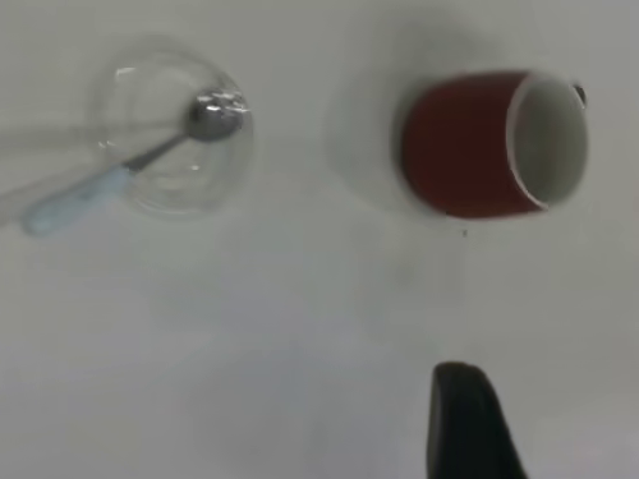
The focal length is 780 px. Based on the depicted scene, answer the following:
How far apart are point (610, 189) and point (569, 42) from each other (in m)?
0.127

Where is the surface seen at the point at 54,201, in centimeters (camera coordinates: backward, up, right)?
(-37.1, 1.8, -12.5)

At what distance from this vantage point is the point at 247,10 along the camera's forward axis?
436 mm

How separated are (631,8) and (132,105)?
47.0cm

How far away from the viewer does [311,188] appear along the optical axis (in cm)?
46.4

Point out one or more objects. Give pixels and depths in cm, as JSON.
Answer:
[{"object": "red cup", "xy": [482, 146], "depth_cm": 45.0}, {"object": "spoon", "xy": [111, 180], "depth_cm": 38.8}]

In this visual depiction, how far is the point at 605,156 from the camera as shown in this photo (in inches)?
25.52

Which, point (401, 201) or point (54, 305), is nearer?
point (54, 305)

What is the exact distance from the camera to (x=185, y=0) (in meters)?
0.413

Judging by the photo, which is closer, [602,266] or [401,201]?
[401,201]

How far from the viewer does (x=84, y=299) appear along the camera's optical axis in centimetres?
38.1

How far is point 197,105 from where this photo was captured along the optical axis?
0.416 metres

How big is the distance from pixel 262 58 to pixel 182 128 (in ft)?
0.220

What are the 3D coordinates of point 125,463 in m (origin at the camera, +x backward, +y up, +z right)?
(-0.395, -0.113, -0.097)

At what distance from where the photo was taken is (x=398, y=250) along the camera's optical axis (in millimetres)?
508

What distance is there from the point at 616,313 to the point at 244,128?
39.2cm

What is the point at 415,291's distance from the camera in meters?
0.518

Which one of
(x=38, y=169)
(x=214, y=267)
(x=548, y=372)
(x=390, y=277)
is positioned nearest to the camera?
(x=38, y=169)
